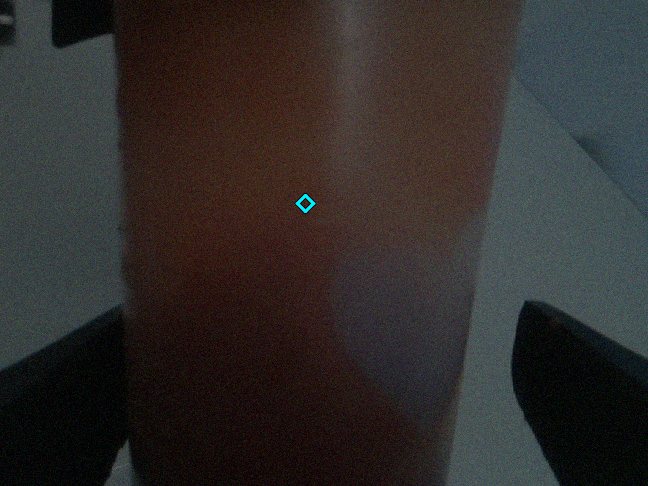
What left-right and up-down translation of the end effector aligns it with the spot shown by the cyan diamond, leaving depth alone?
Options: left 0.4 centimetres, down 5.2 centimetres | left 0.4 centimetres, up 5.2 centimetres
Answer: left 0.4 centimetres, up 5.2 centimetres
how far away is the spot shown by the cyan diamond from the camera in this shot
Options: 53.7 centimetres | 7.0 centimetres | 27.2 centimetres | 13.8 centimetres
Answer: 7.0 centimetres
